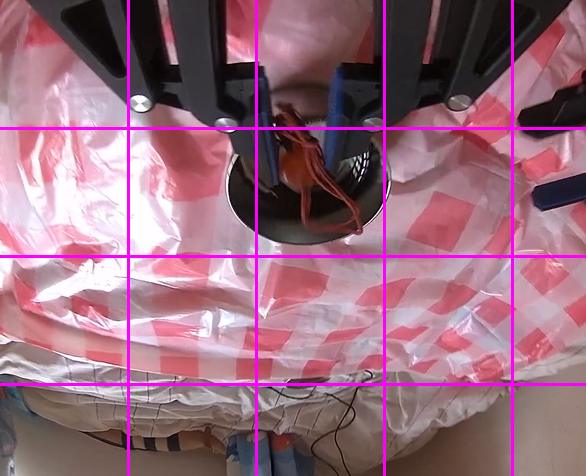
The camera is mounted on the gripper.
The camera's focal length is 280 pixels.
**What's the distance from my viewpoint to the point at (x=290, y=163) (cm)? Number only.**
13.1

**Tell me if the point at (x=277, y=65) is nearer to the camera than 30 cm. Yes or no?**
yes

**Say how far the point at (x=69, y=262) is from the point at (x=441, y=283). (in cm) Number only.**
42.5

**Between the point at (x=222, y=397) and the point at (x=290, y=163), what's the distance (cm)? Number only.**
53.6

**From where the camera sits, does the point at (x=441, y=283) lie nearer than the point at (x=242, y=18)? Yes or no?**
no

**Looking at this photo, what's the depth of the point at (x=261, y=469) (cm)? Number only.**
52.6

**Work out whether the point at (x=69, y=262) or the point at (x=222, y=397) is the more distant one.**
point at (x=222, y=397)

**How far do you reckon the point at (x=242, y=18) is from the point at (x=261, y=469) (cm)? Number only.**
81.5

